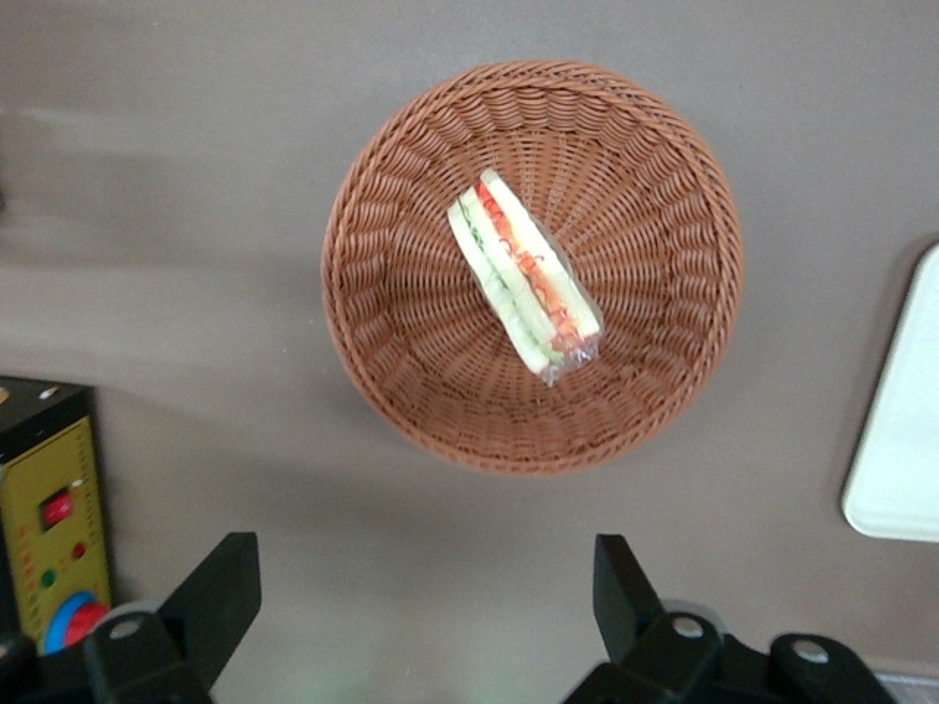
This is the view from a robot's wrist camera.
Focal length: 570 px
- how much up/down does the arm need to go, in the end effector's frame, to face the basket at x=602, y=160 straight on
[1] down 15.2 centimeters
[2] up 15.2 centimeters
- [2] up 15.2 centimeters
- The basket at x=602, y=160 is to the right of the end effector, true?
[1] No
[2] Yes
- [2] Yes
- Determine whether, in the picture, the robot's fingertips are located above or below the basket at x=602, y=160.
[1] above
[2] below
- [2] below
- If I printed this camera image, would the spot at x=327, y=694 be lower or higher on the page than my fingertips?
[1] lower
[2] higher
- [1] lower
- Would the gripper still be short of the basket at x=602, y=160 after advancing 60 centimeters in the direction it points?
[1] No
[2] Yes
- [1] No
